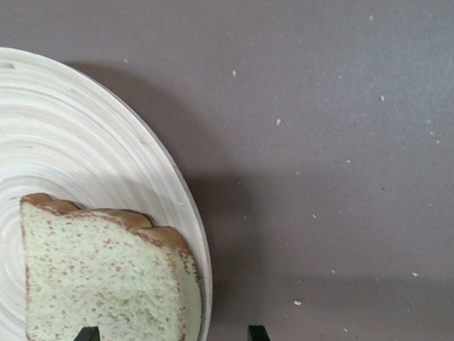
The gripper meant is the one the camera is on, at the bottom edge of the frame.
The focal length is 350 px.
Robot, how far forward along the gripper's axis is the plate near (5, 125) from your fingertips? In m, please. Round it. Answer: Roughly 0.11 m.
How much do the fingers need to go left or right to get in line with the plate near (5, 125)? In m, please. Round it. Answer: 0.13 m left.
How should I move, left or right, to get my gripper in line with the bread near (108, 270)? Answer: Left.
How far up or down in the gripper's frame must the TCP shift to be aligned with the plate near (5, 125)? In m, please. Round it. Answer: 0.11 m up.
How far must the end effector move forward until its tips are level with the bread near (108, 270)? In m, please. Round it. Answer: Roughly 0.08 m.
